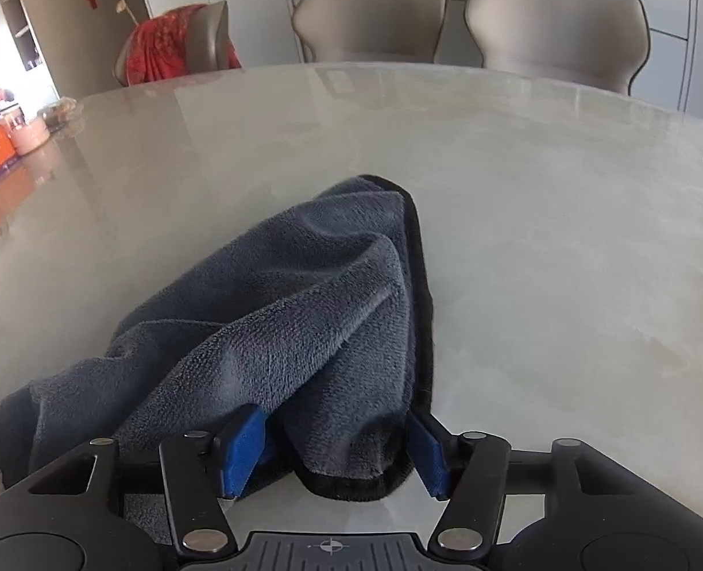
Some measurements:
1. Pixel (489,224) and pixel (488,39): which is further from the camera?
A. pixel (489,224)
B. pixel (488,39)
B. pixel (488,39)
2. Depth estimate for pixel (601,441), please.
A. 10.4 in
B. 5.9 in
B. 5.9 in
3. closer one? pixel (150,74) / pixel (109,479)
A. pixel (109,479)
B. pixel (150,74)
A. pixel (109,479)
4. What's the spatial distance between pixel (109,479) and pixel (601,441)?
A. 6.9 in
B. 15.9 in
C. 10.4 in
D. 24.1 in
A. 6.9 in
5. What is the distance between pixel (65,18) and pixel (489,224), measured point to point?
A. 33.9 in
B. 64.6 in
C. 123.0 in
C. 123.0 in
